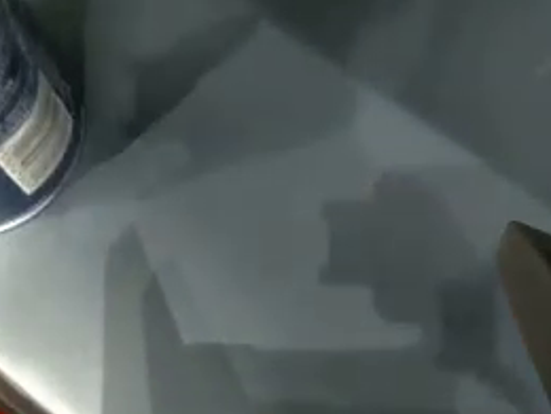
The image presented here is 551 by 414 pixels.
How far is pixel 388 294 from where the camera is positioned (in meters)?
0.208

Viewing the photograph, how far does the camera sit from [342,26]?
9.18 inches

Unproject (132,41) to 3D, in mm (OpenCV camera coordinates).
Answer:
(-47, -53, 224)

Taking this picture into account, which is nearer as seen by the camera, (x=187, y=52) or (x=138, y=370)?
(x=138, y=370)

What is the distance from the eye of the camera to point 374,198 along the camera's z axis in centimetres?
21.7

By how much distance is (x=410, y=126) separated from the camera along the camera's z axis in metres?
0.225

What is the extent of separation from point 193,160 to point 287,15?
58mm

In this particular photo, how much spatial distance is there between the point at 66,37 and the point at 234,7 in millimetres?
55

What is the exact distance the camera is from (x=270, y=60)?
0.227 meters

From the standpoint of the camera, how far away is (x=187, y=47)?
0.740ft

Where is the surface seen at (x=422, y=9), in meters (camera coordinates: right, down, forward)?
(0.046, -0.063, 0.238)

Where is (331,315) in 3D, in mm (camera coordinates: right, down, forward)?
(16, 32, 205)

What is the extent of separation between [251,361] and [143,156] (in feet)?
0.232

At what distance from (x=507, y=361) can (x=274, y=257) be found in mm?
73

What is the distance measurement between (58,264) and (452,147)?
0.413 feet

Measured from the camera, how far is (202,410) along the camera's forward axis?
0.192m

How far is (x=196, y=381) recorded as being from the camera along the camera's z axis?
0.638 feet

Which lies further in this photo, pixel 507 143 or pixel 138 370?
pixel 507 143

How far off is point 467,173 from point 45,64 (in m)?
0.129

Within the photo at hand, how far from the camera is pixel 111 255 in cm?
20.3
